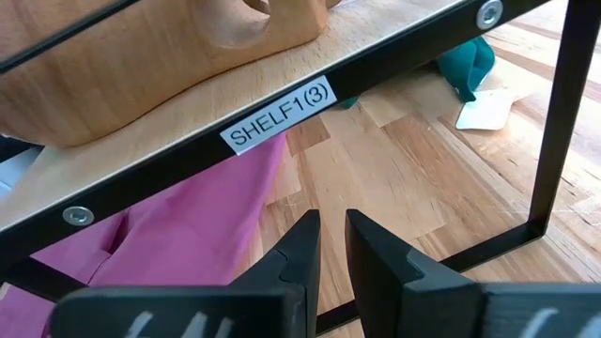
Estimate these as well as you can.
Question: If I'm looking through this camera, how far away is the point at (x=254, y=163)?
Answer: Approximately 29.4 centimetres.

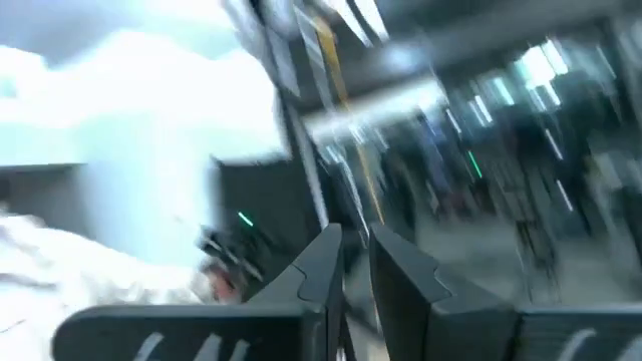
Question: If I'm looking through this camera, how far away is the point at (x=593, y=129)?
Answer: Approximately 247.9 centimetres.

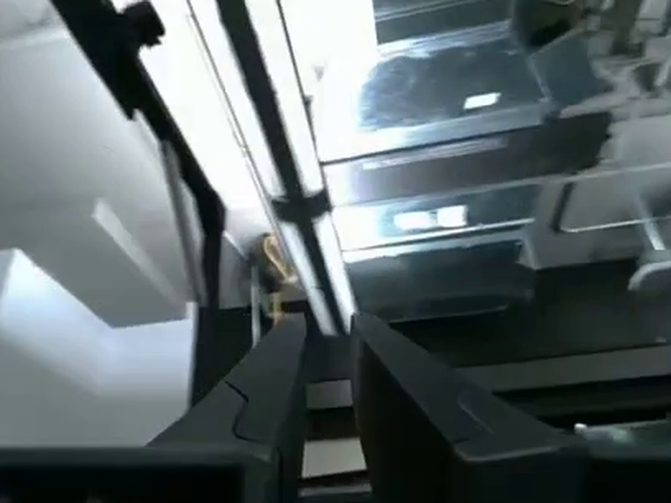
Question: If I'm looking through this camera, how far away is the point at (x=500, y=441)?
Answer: Approximately 6.2 centimetres.

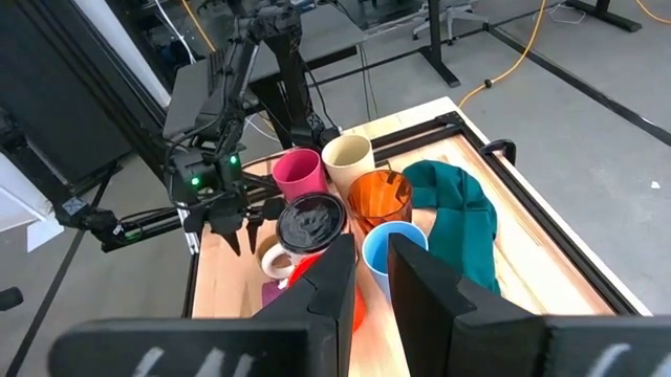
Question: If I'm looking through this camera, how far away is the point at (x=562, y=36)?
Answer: Approximately 269.6 centimetres.

